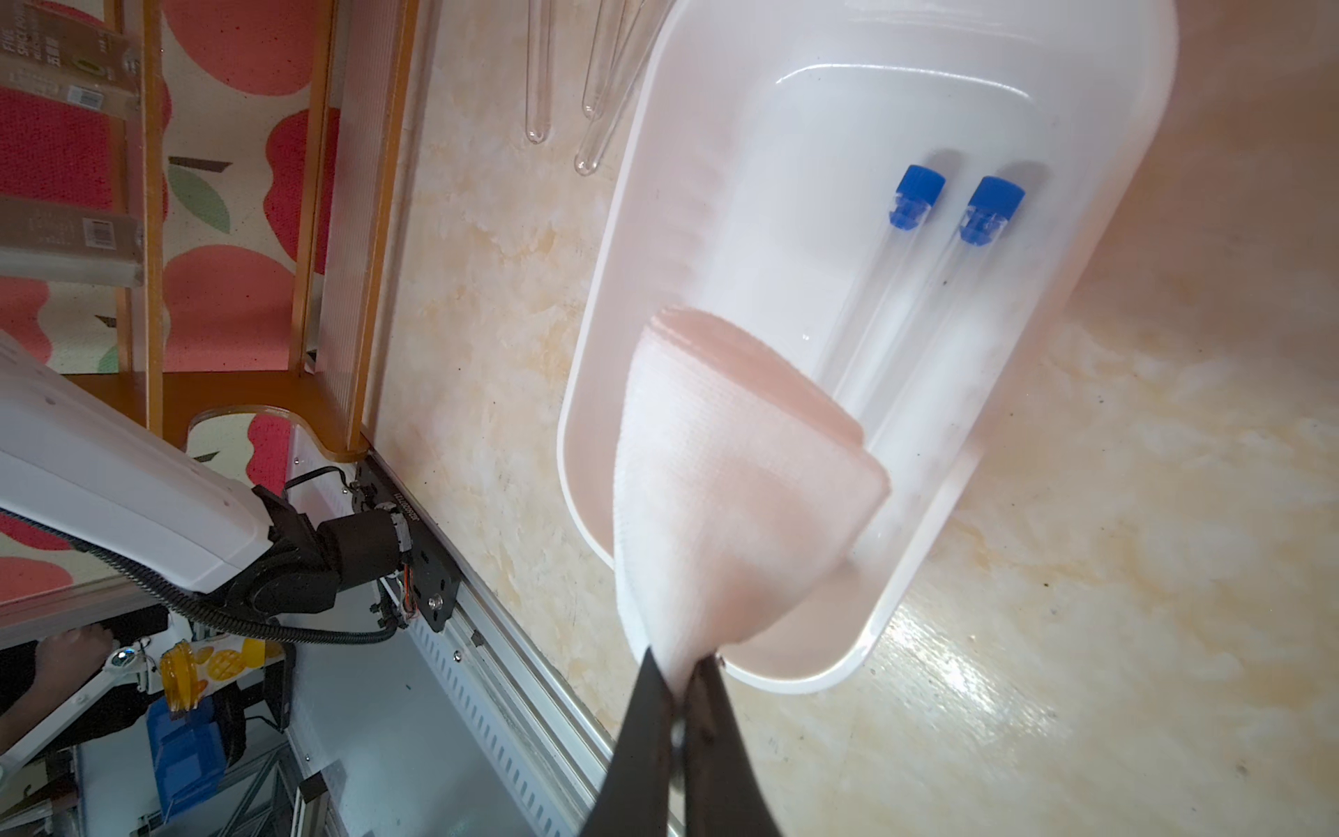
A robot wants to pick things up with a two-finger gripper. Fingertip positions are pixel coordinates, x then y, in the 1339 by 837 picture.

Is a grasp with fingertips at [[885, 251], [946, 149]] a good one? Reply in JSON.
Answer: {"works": true}

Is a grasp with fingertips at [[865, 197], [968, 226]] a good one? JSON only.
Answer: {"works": false, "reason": "blocked"}

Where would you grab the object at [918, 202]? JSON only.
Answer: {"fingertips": [[862, 253], [976, 139]]}

